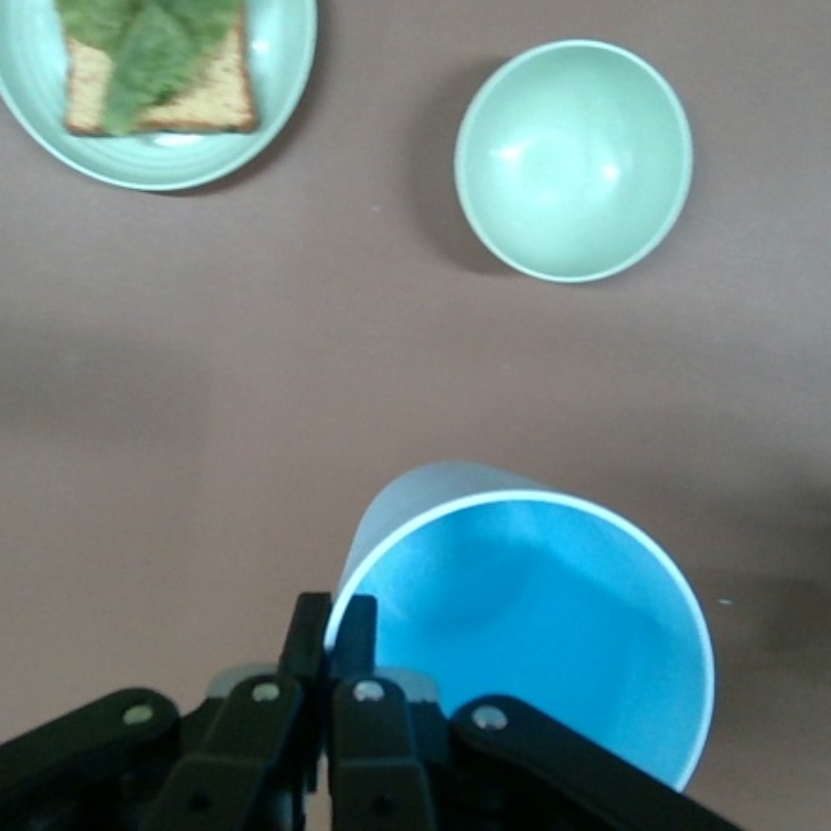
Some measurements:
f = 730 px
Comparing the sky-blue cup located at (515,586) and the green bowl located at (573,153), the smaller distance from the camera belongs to the sky-blue cup.
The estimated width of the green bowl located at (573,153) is 135 mm.
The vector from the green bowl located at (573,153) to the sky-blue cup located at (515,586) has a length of 323 mm.
